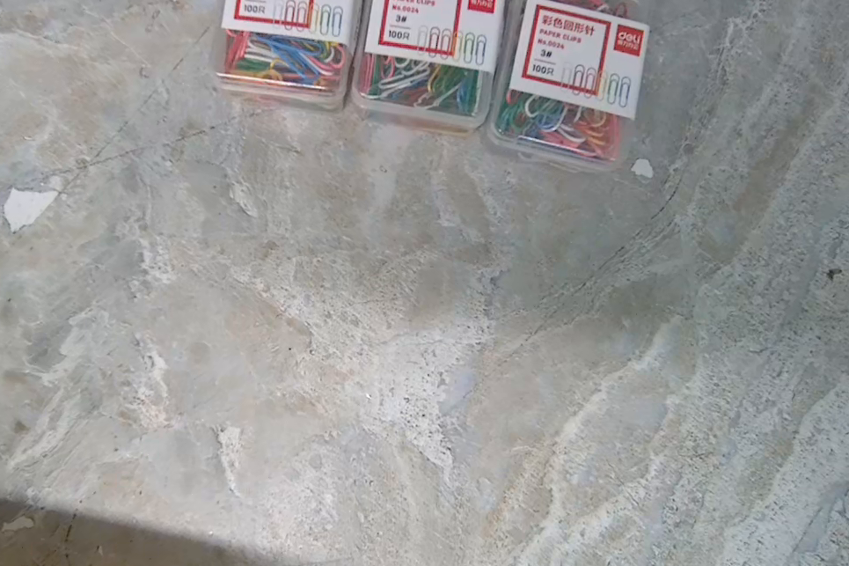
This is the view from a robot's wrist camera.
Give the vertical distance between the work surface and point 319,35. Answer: about 2.5 centimeters
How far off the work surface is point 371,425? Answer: about 0.0 centimeters
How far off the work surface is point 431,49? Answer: about 2.4 centimeters
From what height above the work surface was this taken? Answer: about 23.2 centimeters
